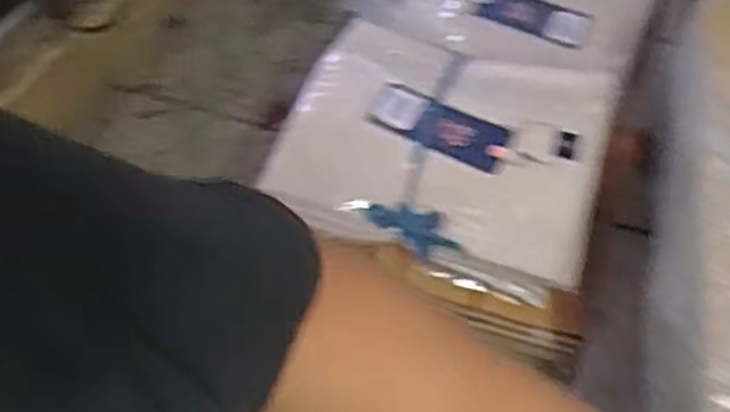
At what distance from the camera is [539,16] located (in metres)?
0.781

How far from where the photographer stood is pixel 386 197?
63.8 centimetres

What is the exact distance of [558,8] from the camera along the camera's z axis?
2.560 ft

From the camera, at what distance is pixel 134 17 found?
57.21 inches

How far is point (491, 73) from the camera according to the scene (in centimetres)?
70.2

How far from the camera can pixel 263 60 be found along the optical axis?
146.2 centimetres

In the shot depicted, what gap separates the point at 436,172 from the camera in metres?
0.628

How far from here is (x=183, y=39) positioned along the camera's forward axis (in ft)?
4.874

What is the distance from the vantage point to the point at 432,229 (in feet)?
2.020

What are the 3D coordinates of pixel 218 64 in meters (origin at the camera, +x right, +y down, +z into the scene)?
(-0.269, -0.270, 1.485)
